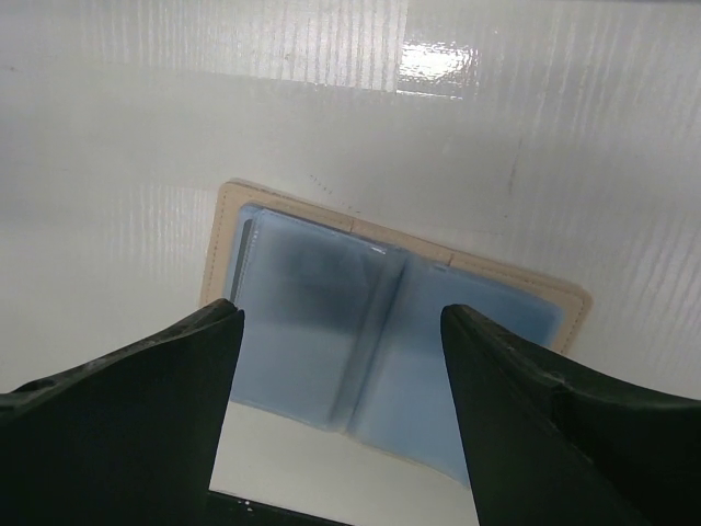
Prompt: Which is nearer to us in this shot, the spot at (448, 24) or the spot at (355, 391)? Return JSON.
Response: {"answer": "spot at (448, 24)"}

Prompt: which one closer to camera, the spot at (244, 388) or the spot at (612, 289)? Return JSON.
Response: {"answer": "spot at (612, 289)"}

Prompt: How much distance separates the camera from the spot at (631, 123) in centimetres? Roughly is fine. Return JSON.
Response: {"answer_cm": 16}

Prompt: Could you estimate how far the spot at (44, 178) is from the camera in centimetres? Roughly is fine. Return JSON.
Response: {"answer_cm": 20}

